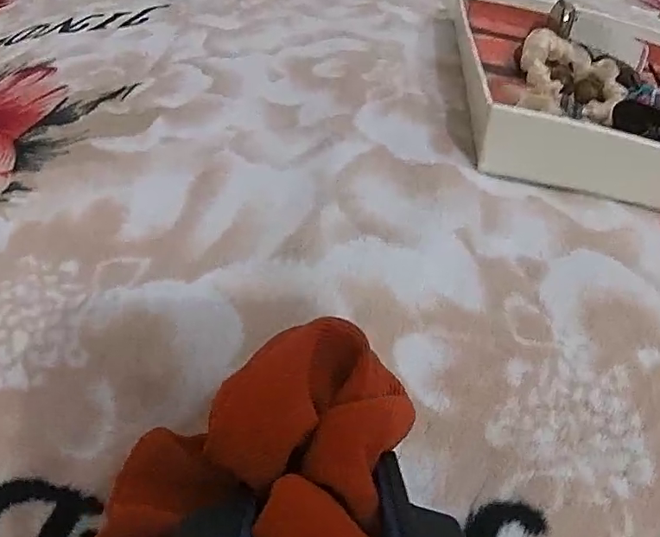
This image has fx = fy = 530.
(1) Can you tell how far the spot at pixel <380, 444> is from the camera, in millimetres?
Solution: 106
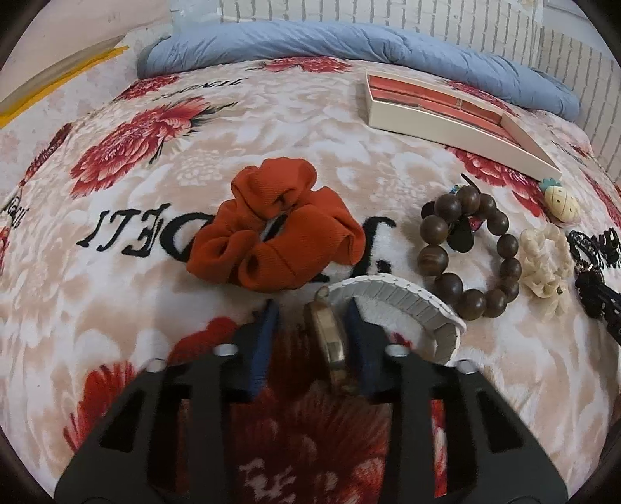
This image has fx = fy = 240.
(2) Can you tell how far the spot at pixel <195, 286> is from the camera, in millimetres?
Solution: 128
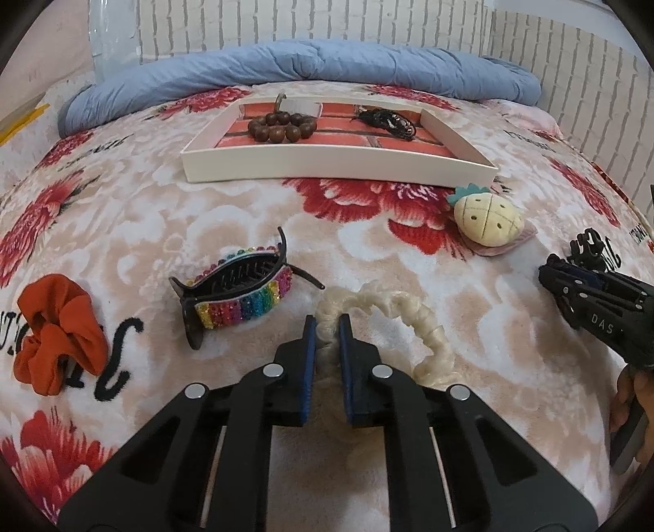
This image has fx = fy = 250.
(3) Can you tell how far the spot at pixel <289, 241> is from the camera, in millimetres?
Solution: 177
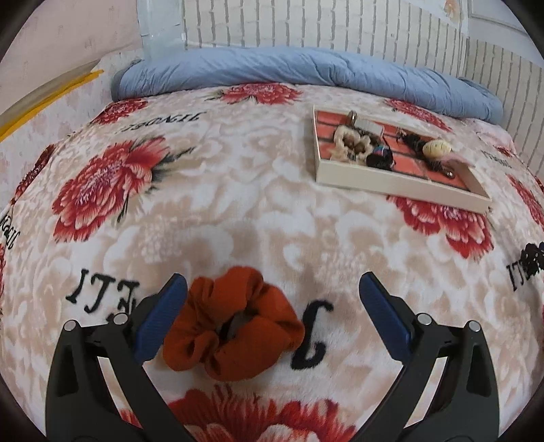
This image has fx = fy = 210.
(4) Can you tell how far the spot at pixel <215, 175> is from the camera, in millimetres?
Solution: 270
